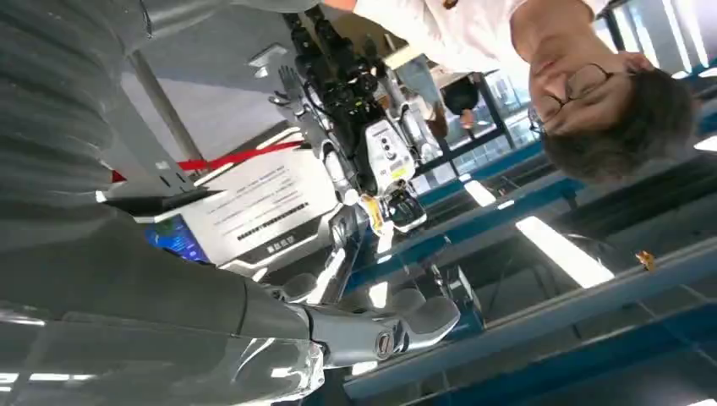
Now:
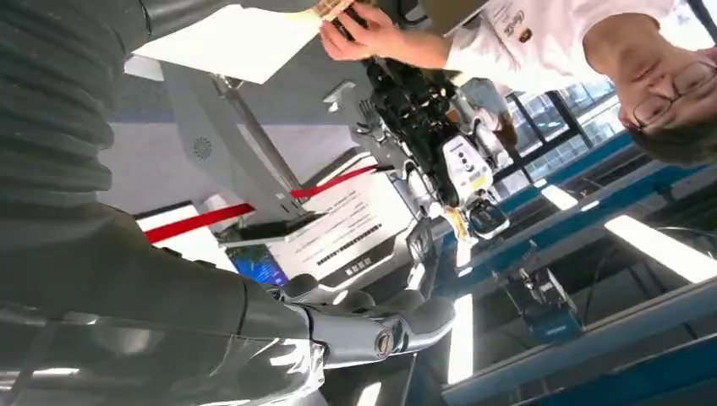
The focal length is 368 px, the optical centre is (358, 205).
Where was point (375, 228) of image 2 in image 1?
[302, 207]
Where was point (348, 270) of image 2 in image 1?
[270, 247]
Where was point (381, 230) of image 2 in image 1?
[307, 209]
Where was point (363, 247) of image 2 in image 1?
[287, 225]
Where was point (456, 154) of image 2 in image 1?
[379, 139]
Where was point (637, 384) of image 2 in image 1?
[525, 384]
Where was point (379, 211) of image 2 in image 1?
[306, 189]
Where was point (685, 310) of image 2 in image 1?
[573, 313]
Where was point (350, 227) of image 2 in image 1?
[275, 203]
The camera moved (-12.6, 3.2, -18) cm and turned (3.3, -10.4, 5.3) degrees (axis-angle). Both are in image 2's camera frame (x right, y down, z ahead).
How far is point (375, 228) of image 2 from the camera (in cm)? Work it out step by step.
Same point in image 1: (302, 207)
Lens distortion: small
Without the rotation = (302, 207) rotated by (-3.3, 10.4, -5.3) degrees = (370, 230)
Disparity in x = 370 − 375 = -5 px, too small to triangulate
Depth by eye ≈ 830.4 cm
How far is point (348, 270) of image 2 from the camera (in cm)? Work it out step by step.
Same point in image 1: (270, 247)
Lens distortion: small
Without the rotation = (270, 247) rotated by (-3.3, 10.4, -5.3) degrees = (343, 272)
Disparity in x = 343 − 348 = -5 px, too small to triangulate
Depth by eye ≈ 863.8 cm
